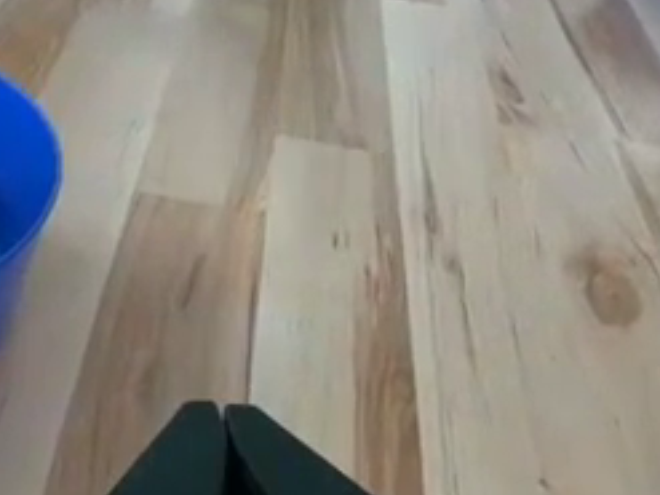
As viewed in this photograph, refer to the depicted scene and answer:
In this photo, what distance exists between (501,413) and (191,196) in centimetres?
11.3

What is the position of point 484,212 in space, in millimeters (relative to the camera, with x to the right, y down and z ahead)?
(49, -11, 305)

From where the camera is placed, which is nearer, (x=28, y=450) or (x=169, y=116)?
(x=28, y=450)

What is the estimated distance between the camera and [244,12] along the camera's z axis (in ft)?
1.26

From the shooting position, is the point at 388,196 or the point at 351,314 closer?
the point at 351,314

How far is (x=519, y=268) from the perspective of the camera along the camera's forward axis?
0.936 feet

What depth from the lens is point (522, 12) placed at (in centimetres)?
44.7

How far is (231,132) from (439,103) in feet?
0.30

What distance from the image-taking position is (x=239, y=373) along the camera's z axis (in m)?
0.22

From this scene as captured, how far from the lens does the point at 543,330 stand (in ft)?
0.87

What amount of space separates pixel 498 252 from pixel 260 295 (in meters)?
0.08

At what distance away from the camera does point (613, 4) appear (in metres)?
0.48

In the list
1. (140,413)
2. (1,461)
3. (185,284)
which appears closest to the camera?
(1,461)

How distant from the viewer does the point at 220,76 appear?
1.111 ft

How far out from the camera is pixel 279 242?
0.876 feet

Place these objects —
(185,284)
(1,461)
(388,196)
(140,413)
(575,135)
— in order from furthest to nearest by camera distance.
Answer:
(575,135) → (388,196) → (185,284) → (140,413) → (1,461)

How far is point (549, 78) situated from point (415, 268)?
0.16m

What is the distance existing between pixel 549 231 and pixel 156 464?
0.24 metres

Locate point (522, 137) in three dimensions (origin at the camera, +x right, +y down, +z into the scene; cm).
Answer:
(7.0, -4.0, 35.0)

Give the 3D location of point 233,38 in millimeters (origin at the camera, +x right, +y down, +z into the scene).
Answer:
(-41, -86, 365)

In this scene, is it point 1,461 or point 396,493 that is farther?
point 396,493

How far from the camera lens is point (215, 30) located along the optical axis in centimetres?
36.6
